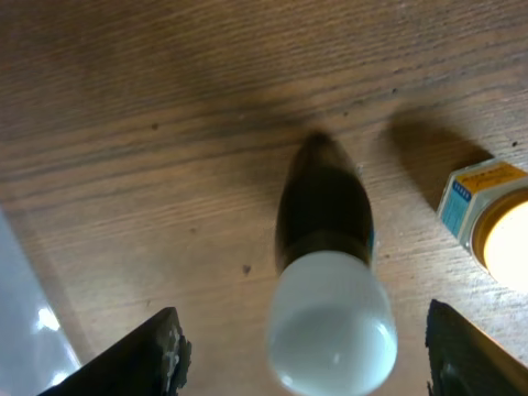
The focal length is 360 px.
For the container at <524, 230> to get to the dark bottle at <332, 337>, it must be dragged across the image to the left.
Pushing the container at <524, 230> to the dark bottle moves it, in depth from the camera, closer
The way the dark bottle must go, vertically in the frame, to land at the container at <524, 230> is up.
